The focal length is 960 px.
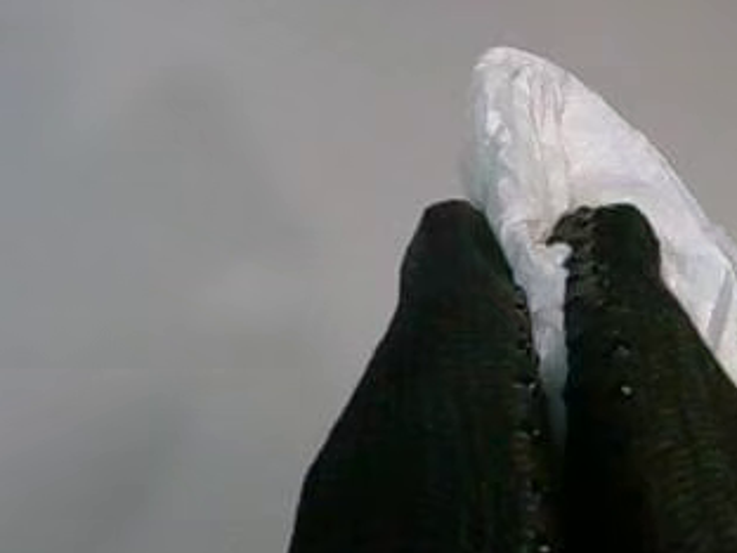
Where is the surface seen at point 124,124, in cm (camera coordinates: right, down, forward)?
(-6.7, -4.3, 26.8)

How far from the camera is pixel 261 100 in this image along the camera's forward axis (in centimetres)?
28.7

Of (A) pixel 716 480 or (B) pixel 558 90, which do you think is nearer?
(A) pixel 716 480

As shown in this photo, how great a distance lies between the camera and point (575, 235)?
0.277 feet

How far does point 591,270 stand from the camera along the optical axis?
0.076 m

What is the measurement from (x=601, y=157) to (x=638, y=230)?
33mm

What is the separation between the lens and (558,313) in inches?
2.97

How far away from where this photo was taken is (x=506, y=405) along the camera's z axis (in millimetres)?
64

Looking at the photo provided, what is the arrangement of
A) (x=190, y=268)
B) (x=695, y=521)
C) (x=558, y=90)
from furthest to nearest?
(x=190, y=268) > (x=558, y=90) > (x=695, y=521)

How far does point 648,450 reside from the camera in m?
0.062

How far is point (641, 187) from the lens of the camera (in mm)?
114

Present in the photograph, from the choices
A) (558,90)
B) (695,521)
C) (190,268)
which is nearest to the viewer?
(695,521)

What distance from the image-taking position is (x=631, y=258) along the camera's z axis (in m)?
0.077

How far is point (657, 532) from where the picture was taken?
59 millimetres

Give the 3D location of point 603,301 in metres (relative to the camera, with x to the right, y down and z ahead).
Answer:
(0.018, 0.002, 0.072)

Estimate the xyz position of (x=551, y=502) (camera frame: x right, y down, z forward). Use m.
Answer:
(0.012, 0.014, 0.061)

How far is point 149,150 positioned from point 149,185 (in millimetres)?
14

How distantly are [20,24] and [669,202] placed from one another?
23.0 cm

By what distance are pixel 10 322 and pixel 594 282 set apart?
175 millimetres

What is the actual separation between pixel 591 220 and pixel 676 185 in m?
0.037

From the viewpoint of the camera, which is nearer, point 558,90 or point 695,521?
point 695,521

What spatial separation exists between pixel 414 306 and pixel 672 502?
24 mm

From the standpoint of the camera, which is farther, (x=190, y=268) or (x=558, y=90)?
(x=190, y=268)
